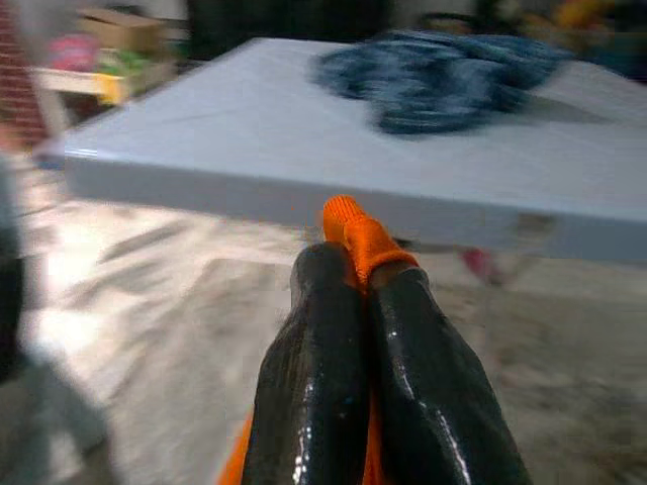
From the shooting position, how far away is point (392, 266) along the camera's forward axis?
8.0 cm

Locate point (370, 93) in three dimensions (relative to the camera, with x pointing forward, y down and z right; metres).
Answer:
(0.524, -0.189, 0.057)

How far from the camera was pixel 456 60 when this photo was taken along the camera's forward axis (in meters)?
0.505

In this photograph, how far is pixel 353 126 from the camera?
1.424 ft

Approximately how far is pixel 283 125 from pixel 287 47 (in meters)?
0.509

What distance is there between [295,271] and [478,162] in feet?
1.132

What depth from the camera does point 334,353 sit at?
0.061 meters

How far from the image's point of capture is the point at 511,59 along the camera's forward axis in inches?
19.83

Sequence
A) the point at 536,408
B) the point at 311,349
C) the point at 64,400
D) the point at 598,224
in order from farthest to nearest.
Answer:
the point at 536,408 → the point at 64,400 → the point at 598,224 → the point at 311,349

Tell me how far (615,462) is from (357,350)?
1.164m

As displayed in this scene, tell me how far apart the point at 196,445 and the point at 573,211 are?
2.897ft

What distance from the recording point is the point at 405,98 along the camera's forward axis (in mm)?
460

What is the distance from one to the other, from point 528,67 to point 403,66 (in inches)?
5.94

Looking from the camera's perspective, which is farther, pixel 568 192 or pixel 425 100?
pixel 425 100

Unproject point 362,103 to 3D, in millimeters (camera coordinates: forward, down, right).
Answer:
(511, -171, 46)

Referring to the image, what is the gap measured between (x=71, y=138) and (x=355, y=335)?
39.0cm

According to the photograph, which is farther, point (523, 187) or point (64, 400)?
point (64, 400)

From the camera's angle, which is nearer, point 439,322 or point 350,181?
point 439,322

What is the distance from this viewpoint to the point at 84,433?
33.71 inches

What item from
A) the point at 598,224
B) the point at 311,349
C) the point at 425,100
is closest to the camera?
the point at 311,349

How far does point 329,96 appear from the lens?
1.748ft

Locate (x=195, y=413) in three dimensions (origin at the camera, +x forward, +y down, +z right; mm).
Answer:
(957, 402, -302)

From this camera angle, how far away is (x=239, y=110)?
46.4 cm
